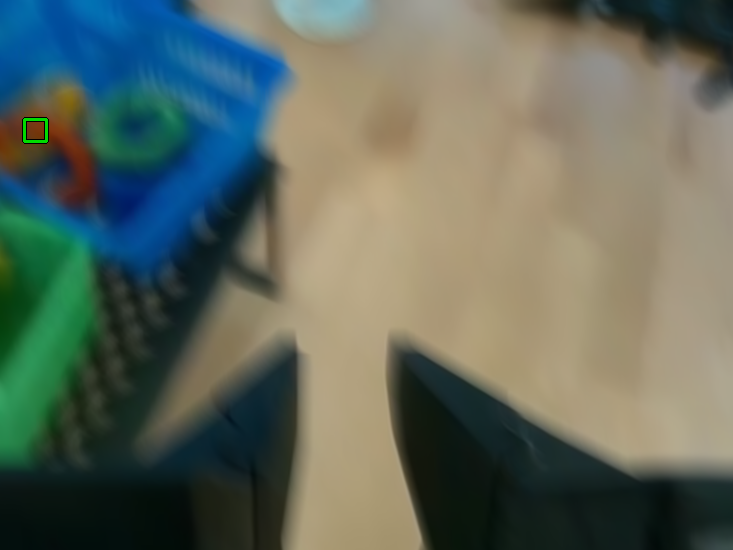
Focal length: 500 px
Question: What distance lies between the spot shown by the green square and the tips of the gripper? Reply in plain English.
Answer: Around 7.9 inches to the spot shown by the green square.

